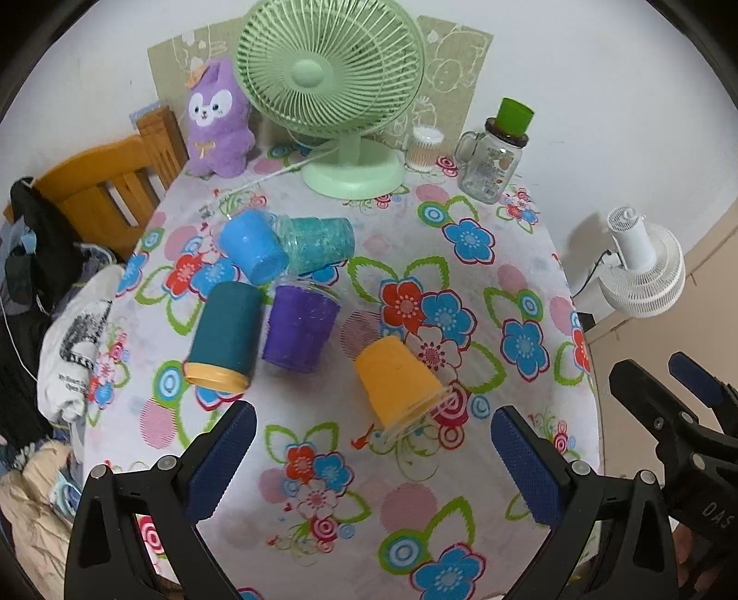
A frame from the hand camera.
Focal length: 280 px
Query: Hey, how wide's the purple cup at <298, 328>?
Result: Maybe 5.9 cm.
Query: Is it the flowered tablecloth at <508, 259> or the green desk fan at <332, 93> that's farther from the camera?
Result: Farther: the flowered tablecloth
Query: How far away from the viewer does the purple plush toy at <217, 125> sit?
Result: I'd estimate 32.1 cm.
